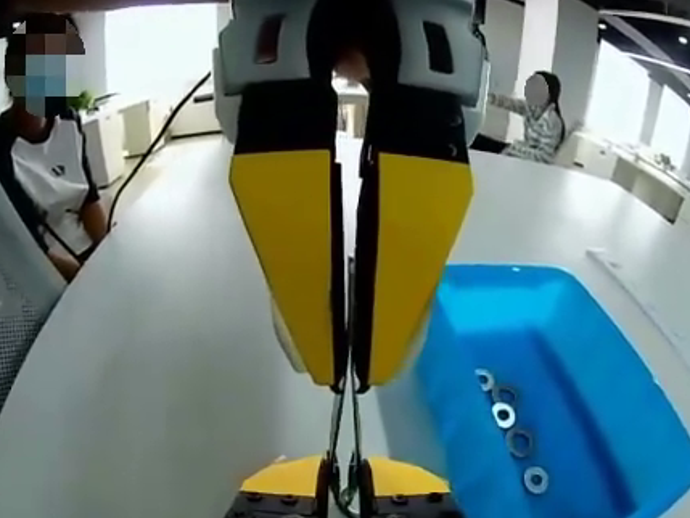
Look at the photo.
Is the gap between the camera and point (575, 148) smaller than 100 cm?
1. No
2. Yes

1

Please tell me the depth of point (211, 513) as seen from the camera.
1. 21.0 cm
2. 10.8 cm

2

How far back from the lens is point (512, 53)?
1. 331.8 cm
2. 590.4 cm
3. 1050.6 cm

1

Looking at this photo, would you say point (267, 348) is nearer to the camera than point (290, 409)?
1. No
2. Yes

1

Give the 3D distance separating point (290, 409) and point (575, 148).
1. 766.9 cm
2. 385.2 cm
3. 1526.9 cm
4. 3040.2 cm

2

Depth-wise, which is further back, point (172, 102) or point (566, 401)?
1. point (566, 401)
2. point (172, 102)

2

